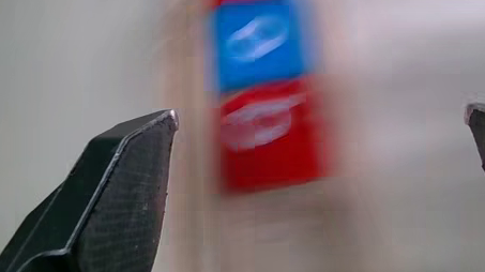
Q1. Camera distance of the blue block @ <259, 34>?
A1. 14.5 cm.

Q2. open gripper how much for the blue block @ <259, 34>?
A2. 3.1 cm.

